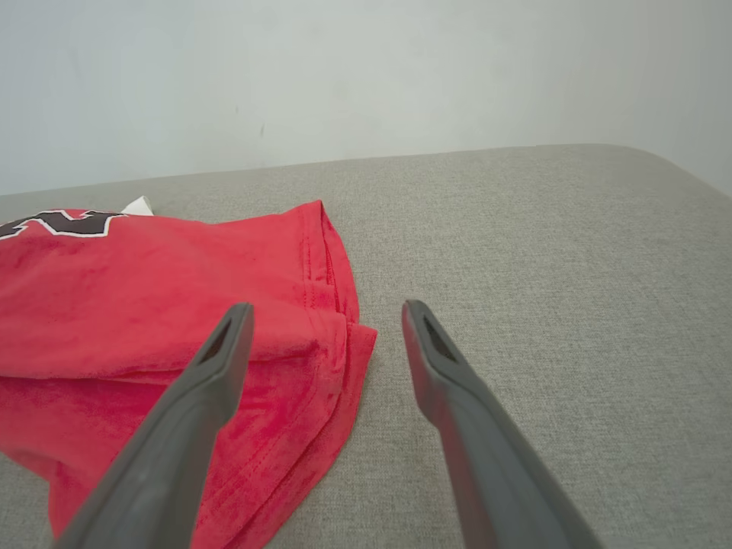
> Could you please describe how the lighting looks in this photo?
Soft and fairly even
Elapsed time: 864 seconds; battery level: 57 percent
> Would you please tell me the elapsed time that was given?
864 seconds
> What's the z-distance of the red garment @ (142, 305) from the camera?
19.5 centimetres
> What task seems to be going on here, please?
Probably folding or picking up clothing
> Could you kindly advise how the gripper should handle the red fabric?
Pinch it gently by an edge and lift slowly so that it doesn't bunch up.
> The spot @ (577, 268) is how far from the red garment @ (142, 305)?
26.0 centimetres
